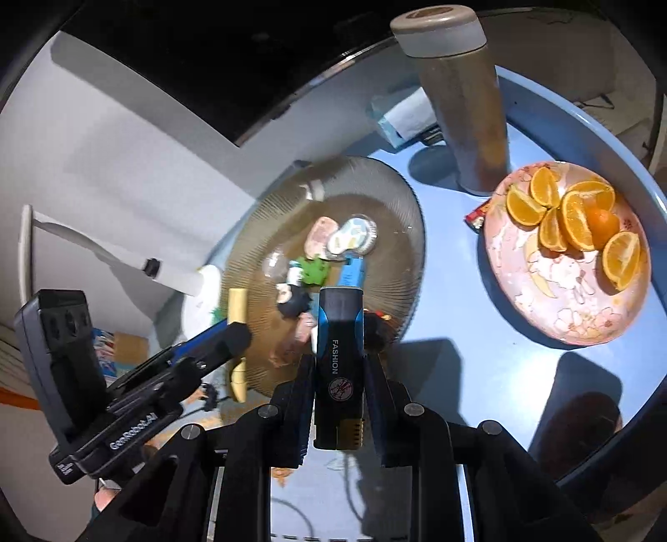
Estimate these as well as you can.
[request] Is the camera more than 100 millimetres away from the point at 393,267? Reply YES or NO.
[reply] YES.
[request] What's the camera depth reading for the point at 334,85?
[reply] 284 millimetres.
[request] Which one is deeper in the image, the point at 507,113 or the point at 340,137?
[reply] The point at 340,137.
